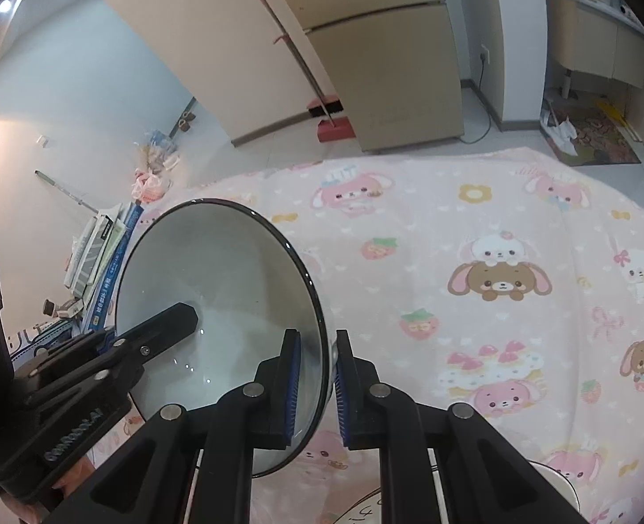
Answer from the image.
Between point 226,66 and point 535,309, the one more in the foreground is point 535,309.
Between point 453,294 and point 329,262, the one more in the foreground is point 453,294.
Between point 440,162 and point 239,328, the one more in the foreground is point 239,328.
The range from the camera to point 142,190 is 1.909 meters.
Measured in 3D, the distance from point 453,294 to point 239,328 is 0.169 meters.
